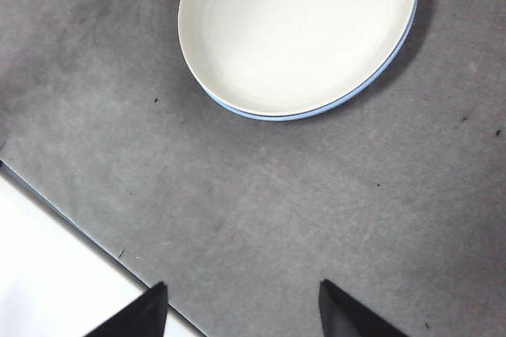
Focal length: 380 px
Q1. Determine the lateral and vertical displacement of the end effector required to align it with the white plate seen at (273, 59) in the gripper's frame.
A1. right 0.028 m, up 0.067 m

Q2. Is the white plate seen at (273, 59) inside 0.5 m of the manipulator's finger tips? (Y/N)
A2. Y

